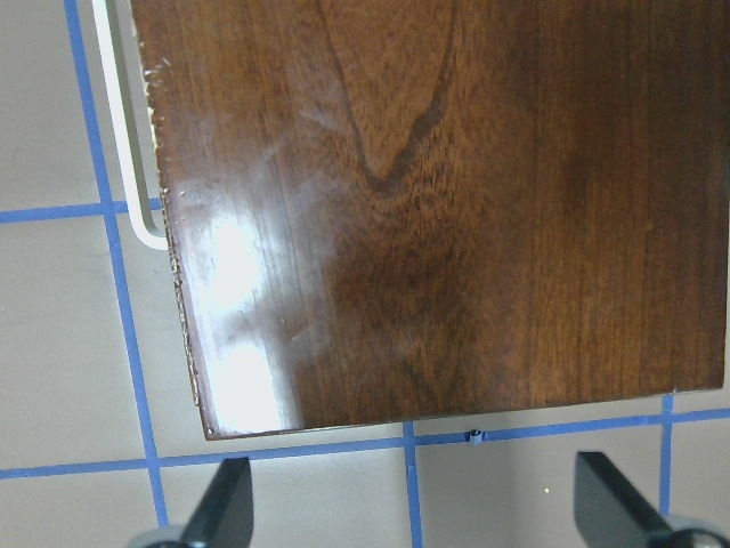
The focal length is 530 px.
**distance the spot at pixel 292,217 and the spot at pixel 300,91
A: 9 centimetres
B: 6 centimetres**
B

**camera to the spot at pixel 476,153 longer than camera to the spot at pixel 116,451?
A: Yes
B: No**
B

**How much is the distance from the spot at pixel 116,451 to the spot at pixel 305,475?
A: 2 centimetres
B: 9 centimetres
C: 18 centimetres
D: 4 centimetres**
C

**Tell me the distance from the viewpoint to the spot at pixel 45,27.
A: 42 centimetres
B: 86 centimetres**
A

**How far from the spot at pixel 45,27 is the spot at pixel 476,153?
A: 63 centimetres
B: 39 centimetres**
B

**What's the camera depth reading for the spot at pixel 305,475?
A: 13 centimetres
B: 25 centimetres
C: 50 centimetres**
C

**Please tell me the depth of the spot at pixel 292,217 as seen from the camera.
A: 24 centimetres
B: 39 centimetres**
A

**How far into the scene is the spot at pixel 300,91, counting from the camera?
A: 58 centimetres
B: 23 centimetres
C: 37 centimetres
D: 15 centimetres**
B

